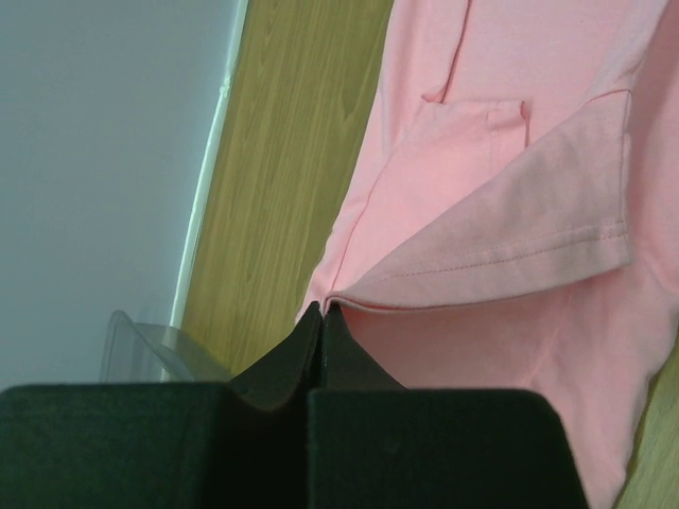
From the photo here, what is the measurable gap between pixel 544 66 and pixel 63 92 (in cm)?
49.8

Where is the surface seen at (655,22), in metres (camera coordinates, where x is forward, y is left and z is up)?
(0.216, -0.164, 0.125)

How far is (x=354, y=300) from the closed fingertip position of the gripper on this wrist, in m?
0.011

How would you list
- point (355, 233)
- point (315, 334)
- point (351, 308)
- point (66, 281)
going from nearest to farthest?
point (315, 334)
point (351, 308)
point (355, 233)
point (66, 281)

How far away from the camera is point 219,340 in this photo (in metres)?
0.524

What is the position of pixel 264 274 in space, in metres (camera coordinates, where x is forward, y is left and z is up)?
(0.464, 0.087, -0.015)

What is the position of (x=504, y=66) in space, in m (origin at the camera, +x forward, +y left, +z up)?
(0.284, -0.112, 0.134)

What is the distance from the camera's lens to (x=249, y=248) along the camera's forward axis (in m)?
0.488

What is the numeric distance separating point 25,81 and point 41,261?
0.205 metres

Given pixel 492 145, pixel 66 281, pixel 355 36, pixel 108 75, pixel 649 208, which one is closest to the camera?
pixel 649 208

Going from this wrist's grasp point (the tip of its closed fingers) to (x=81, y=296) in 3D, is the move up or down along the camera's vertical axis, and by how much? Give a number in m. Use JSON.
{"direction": "down", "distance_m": 0.031}

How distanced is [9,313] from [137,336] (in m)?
0.150

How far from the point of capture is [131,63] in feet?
1.653

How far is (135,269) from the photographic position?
1.918 ft

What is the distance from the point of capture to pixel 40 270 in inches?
19.89

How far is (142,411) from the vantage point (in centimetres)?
3.2

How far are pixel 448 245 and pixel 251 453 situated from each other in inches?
5.61

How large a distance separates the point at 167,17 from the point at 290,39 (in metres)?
0.178

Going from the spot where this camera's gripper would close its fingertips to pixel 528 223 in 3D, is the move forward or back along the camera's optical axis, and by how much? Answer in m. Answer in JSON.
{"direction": "forward", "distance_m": 0.039}

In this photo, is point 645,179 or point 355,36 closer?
point 645,179

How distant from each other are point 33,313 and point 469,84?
0.559 m

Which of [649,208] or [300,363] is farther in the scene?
[649,208]

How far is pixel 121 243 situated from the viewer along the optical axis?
1.841 ft

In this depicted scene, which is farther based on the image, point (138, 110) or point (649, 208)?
point (138, 110)

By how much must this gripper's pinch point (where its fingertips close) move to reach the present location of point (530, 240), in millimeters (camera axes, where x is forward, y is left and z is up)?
(37, -91, 25)

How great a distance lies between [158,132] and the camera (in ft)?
1.806

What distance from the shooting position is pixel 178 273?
2.048 feet
